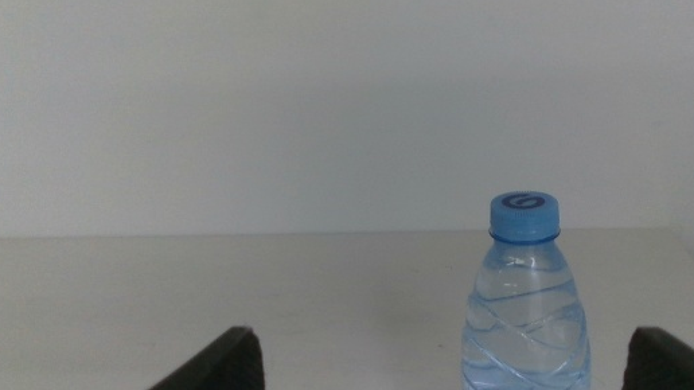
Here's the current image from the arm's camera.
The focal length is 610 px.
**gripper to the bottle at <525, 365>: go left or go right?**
Looks like right.

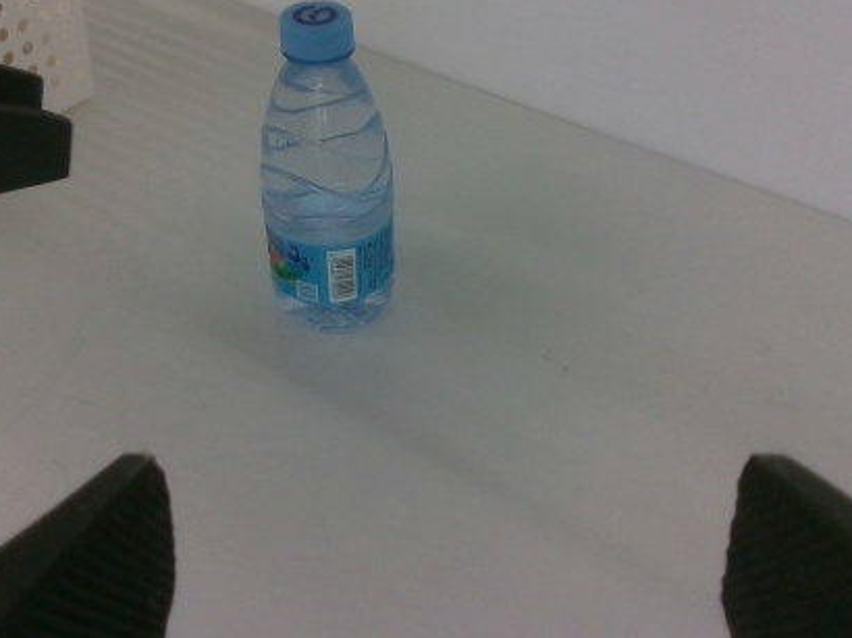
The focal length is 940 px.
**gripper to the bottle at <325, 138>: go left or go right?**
Looks like left.

